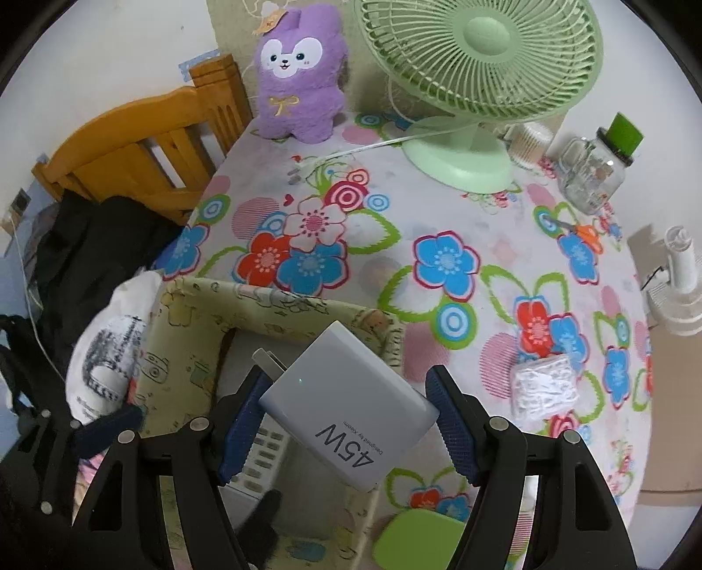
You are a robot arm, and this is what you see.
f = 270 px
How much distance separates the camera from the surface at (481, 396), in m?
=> 0.217 m.
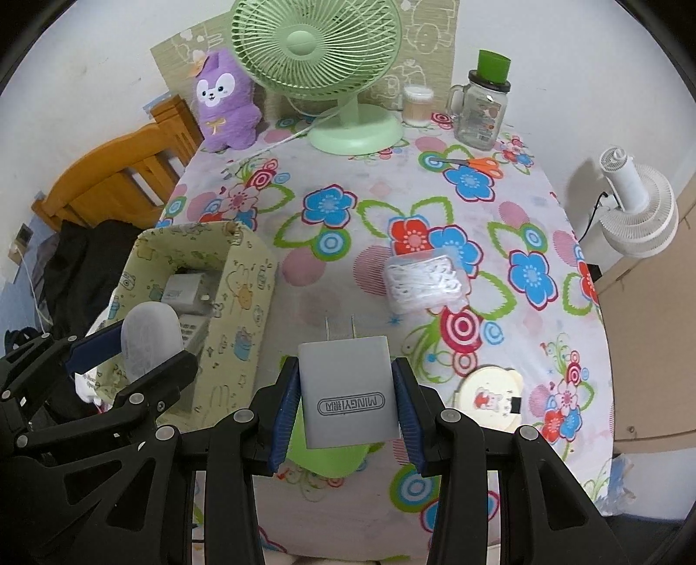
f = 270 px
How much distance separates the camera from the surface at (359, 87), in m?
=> 0.275 m.
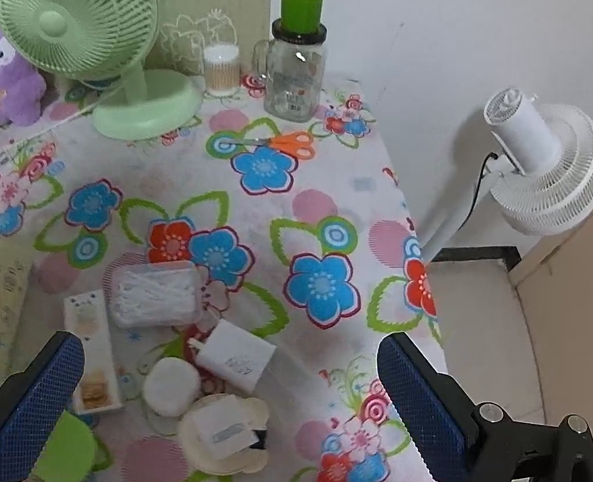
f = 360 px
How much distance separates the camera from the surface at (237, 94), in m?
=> 0.536 m.
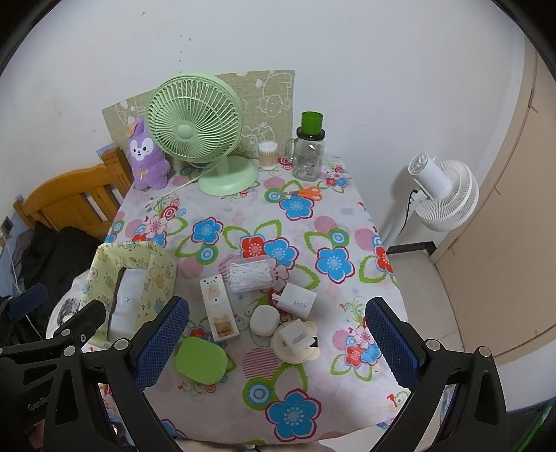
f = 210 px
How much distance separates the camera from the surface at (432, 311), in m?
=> 1.033 m.
